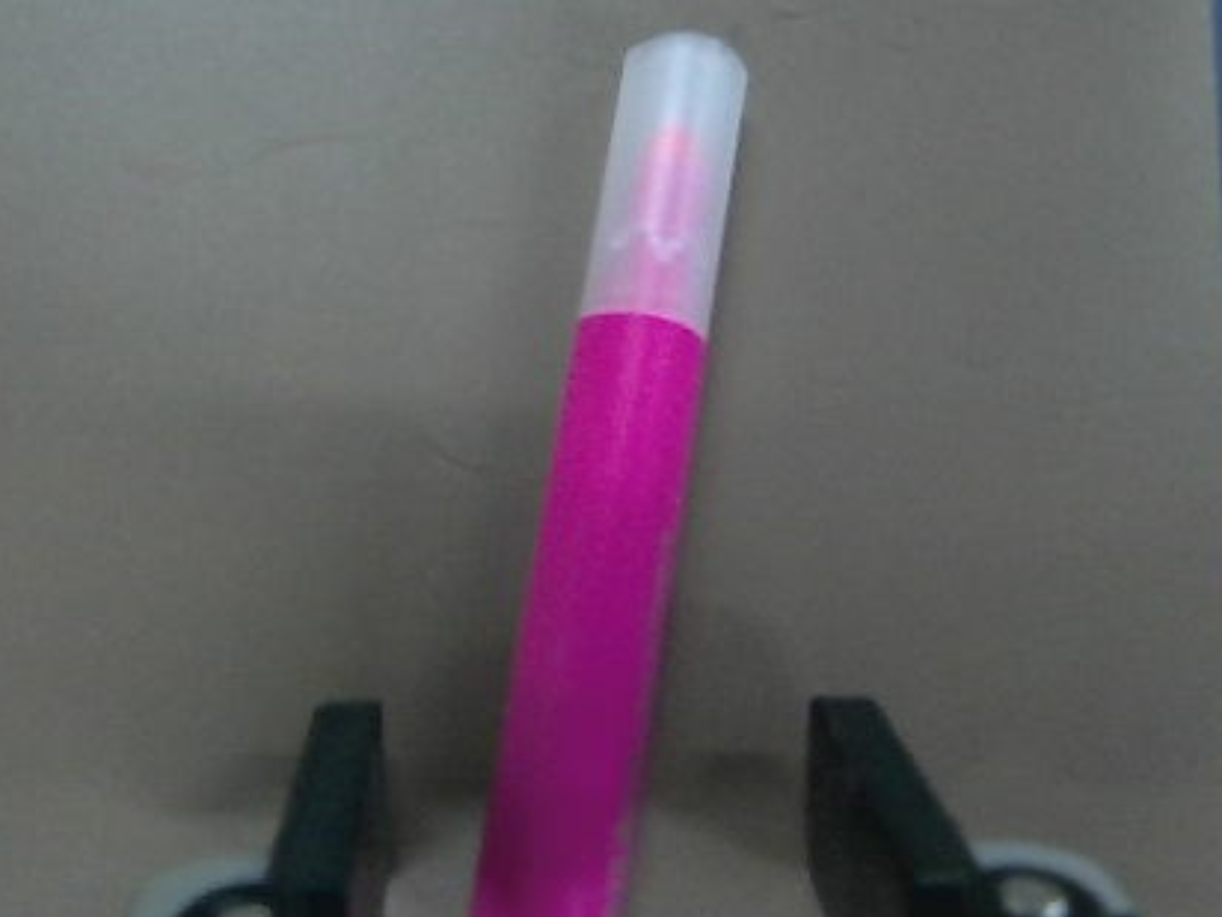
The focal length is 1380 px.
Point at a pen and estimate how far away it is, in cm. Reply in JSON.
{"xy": [556, 850], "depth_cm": 14.3}
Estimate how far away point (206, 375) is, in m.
0.167
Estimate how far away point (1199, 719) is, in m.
0.157
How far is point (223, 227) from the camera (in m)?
0.172
